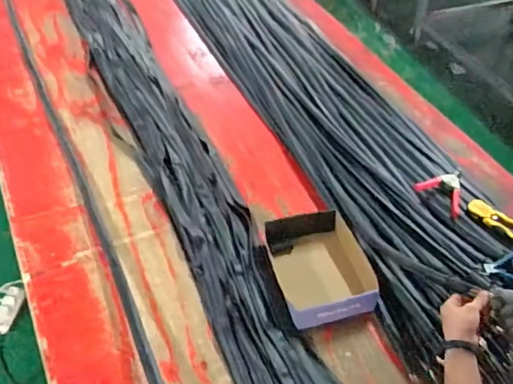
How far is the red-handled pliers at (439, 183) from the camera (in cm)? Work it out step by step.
Edge pixels: (413, 189), (461, 189)
True size across the line of sight ≈ 11.7 cm
Size in pixels = 461 − 413 = 48 px
Focal length ≈ 530 px
Distance = focal length × true size ÷ size in pixels = 530 × 11.7 ÷ 48 = 129.2 cm
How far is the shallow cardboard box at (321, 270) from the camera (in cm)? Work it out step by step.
Edge pixels: (303, 213), (340, 322)
True size across the line of sight ≈ 25.2 cm
Size in pixels = √((340 − 303)² + (322 − 213)²) = 115 px
Distance = focal length × true size ÷ size in pixels = 530 × 25.2 ÷ 115 = 116.1 cm
